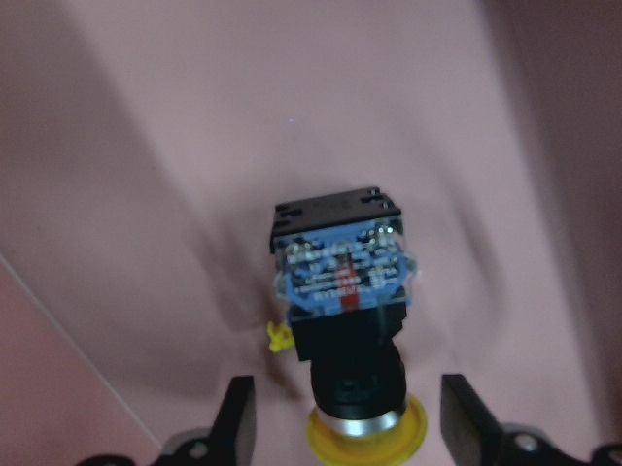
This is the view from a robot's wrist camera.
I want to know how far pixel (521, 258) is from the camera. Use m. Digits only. 0.15
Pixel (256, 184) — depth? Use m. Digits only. 0.13
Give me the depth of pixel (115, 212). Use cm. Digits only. 13
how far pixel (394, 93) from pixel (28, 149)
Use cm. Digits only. 10
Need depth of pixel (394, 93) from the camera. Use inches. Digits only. 5
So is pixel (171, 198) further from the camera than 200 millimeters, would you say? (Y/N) N.
